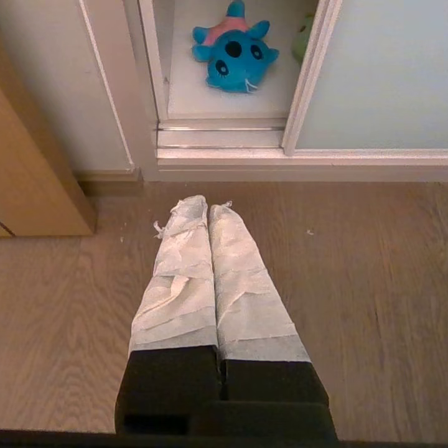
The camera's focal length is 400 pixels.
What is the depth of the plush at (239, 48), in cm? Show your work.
True size ≈ 15.7 cm
Opposite edges: (208, 71), (269, 28)
Size in the image = √((269 − 208)² + (71 − 28)²) = 75 px
Distance from the camera = focal length × true size ÷ size in the image = 400 × 15.7 ÷ 75 = 83.7 cm
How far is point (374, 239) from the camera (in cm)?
77.3
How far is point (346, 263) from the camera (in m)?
0.759
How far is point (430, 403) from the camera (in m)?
0.649
